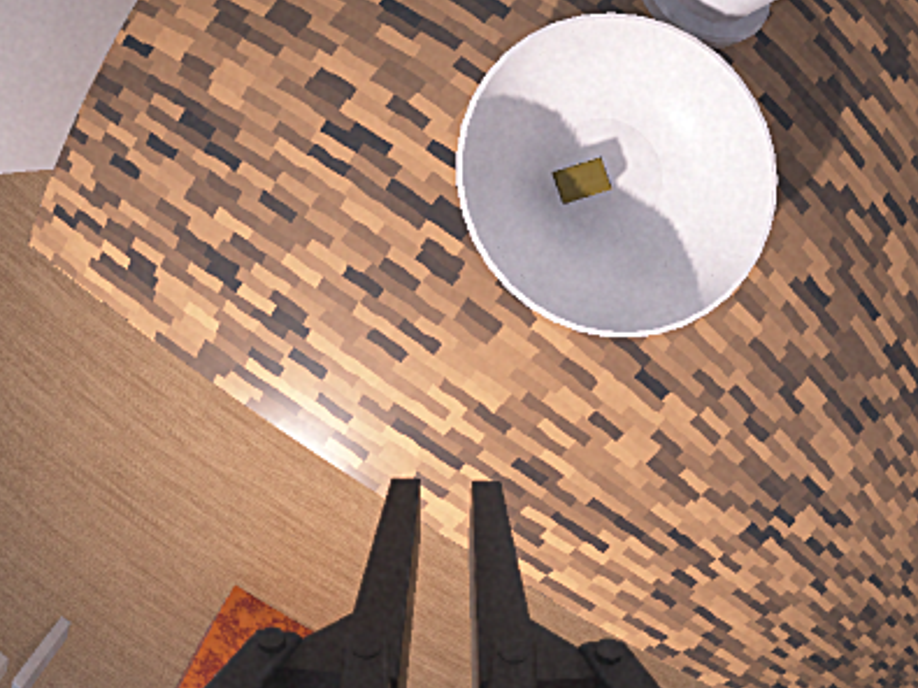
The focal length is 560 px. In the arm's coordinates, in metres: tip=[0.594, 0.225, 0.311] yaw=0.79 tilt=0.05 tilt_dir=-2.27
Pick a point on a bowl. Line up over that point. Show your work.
Bowl: pixel (654, 161)
Where the gripper would land: (470, 300)
Offset right in the picture ≈ 0.114 m
Offset up in the picture ≈ 0.103 m
Picture right, in the arm's axes = (cos(yaw), sin(yaw)) = (cos(0.79), sin(0.79)) = (0.704, 0.710)
Picture up, in the arm's axes = (-sin(yaw), cos(yaw)) = (-0.710, 0.704)
Move = offset right * picture right + offset up * picture up = 0.114 * (0.704, 0.710) + 0.103 * (-0.710, 0.704) = (0.007, 0.153) m
Goal = tip + move = (0.594, 0.225) + (0.007, 0.153) = (0.601, 0.378) m
Length of the move = sqrt(0.007^2 + 0.153^2) = 0.153 m
Lined up to begin with (within 0.02 m)? 0.153 >= 0.02, so no
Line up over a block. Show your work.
Block: pixel (582, 180)
Where the gripper would land: (470, 300)
Offset right in the picture ≈ 0.065 m
Offset up in the picture ≈ 0.085 m
Picture right, in the arm's axes = (cos(yaw), sin(yaw)) = (cos(0.79), sin(0.79)) = (0.704, 0.710)
Picture up, in the arm's axes = (-sin(yaw), cos(yaw)) = (-0.710, 0.704)
Move = offset right * picture right + offset up * picture up = 0.065 * (0.704, 0.710) + 0.085 * (-0.710, 0.704) = (-0.015, 0.106) m
Goal = tip + move = (0.594, 0.225) + (-0.015, 0.106) = (0.579, 0.331) m
Length of the move = sqrt((-0.015)^2 + 0.106^2) = 0.107 m
Lined up to begin with (within 0.02 m)? 0.107 >= 0.02, so no
